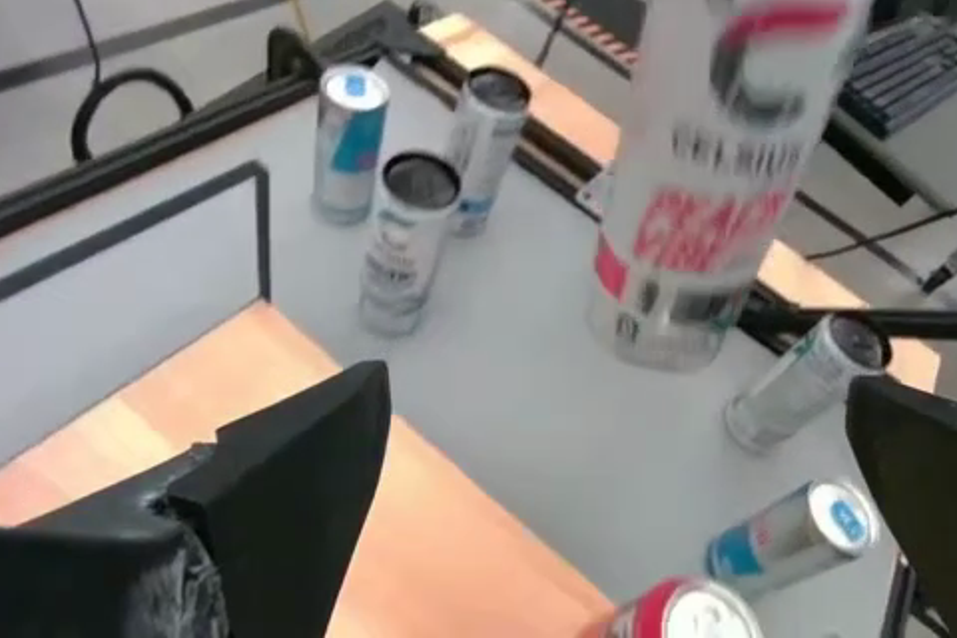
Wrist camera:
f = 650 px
To put the red can @ [690, 607] on the opposite side of the silver-grey can @ [491, 116] in the camera's view, should it be moved left or right? Answer in JSON.
Answer: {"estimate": "left"}
Is it wrong to say that the silver-grey can @ [491, 116] sits left of the blue can @ [814, 531] from the camera's point of view? Answer in JSON.
Answer: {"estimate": "no"}
If depth keying removed only the more distant of the silver-grey can @ [491, 116] and the red can @ [690, 607], would the red can @ [690, 607] stay in the picture? Answer in JSON.
Answer: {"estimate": "yes"}
If both were the same real size, which would look bigger in the photo: the red can @ [690, 607] or the silver-grey can @ [491, 116]? Answer in JSON.
Answer: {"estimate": "the red can"}
Reading the photo row by row from the bottom, which of the silver-grey can @ [491, 116] or the blue can @ [814, 531] would you reach first? Answer in JSON.
Answer: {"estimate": "the blue can"}
